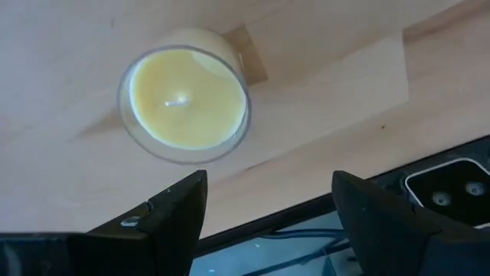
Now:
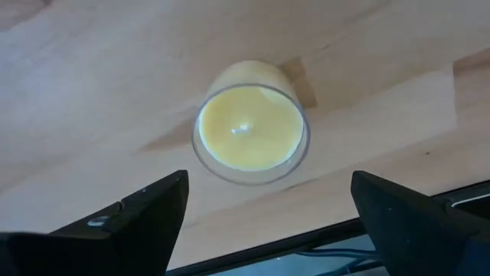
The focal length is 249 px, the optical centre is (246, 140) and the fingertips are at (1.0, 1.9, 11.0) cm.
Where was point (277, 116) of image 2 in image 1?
[216, 87]
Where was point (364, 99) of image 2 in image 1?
[314, 71]
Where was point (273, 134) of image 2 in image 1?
[215, 107]
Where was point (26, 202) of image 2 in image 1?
out of view
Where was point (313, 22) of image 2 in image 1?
out of view
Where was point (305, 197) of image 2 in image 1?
[265, 178]
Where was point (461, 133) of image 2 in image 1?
[415, 106]
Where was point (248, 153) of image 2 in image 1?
[189, 130]
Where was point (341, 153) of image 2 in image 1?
[295, 131]
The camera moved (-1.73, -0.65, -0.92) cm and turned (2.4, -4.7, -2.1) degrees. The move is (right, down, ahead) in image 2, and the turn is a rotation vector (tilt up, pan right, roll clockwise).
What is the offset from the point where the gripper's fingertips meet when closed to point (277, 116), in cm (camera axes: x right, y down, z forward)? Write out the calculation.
Match in image 1: (216, 87)
Lens distortion: small
Corrected for the turn = (216, 87) rotated by (-2.4, 4.7, 2.1) degrees = (238, 97)
Shift in x = 238 − 277 = -39 px
Pixels from centre = 238 − 246 = -8 px
Depth = (focal length × move right − pixels from centre × move ahead) ÷ shift = (249 × (-1.73) − (-8) × (-0.92)) ÷ (-39) = (-430.77 − 7.36) ÷ (-39) = -438.13 ÷ (-39) = 11.2 cm
Right of the camera = (x − centre x) × depth ÷ focal length = (277 − 246) × 11.2 ÷ 249 = 1.4 cm
Down from the camera = (y − centre y) × depth ÷ focal length = (116 − 140) × 11.2 ÷ 249 = -1.1 cm
Offset = (right, down, depth) − fingertips = (1.4, -1.1, 11.2) − (1.0, 1.9, 11.0) = (0.4, -3.0, 0.2) cm
Between the fingers? no
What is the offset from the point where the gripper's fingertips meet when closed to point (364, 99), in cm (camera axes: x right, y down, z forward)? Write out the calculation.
Match in image 1: (314, 71)
Lens distortion: small
Corrected for the turn = (314, 71) rotated by (-2.4, 4.7, 2.1) degrees = (338, 83)
Shift in x = 338 − 364 = -26 px
Pixels from centre = 338 − 246 = 92 px
Depth = (focal length × move right − pixels from centre × move ahead) ÷ shift = (249 × (-1.73) − 92 × (-0.92)) ÷ (-26) = (-430.77 − (-84.64)) ÷ (-26) = -346.13 ÷ (-26) = 13.3 cm
Right of the camera = (x − centre x) × depth ÷ focal length = (364 − 246) × 13.3 ÷ 249 = 6.3 cm
Down from the camera = (y − centre y) × depth ÷ focal length = (99 − 140) × 13.3 ÷ 249 = -2.2 cm
Offset = (right, down, depth) − fingertips = (6.3, -2.2, 13.3) − (1.0, 1.9, 11.0) = (5.3, -4.1, 2.3) cm
Between the fingers? no
